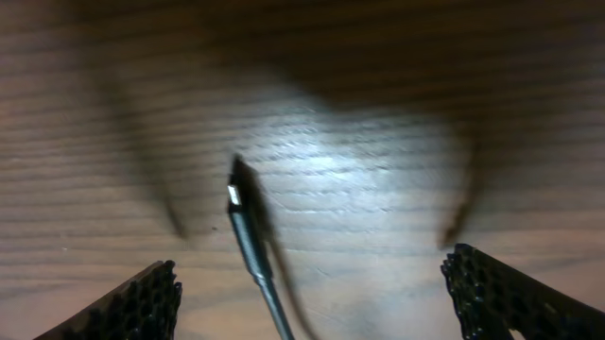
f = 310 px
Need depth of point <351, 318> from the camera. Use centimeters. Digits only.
12.9
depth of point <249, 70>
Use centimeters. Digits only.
6.8
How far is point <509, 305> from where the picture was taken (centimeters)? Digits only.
6.7
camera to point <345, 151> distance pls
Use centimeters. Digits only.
7.9
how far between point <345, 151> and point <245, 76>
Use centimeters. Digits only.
3.1
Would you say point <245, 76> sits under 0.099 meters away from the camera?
Yes.
